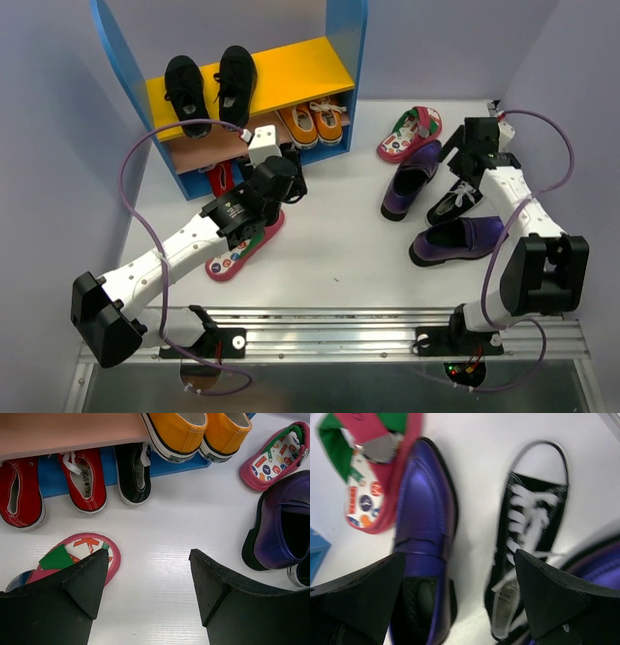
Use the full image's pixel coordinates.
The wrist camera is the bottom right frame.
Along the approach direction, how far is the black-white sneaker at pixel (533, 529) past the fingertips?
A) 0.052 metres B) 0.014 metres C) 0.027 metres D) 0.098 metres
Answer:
A
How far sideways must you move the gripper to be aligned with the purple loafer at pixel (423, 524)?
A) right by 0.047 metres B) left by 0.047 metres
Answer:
B
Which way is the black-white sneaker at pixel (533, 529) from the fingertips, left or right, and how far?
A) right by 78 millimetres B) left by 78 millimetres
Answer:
A
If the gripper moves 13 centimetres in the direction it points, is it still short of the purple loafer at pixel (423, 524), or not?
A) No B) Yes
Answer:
A
